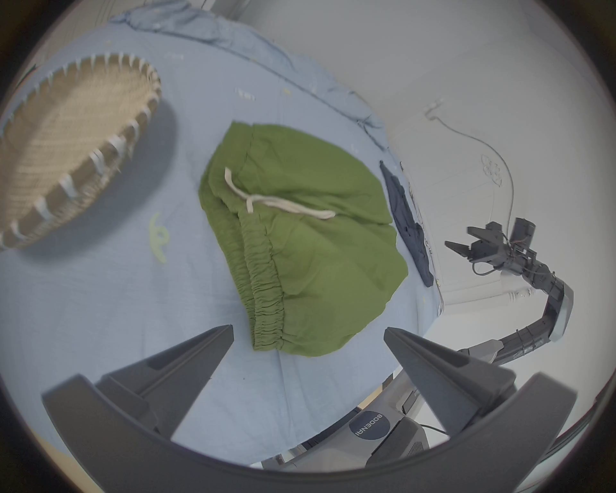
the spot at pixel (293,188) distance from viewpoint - 20.7 cm
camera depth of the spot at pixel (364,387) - 24.8 cm
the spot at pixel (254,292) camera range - 15.5 cm
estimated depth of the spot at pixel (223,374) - 13.2 cm
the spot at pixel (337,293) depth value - 20.3 cm
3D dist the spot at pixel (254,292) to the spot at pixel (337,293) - 10.2 cm
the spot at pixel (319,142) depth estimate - 23.5 cm
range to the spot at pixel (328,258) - 21.5 cm
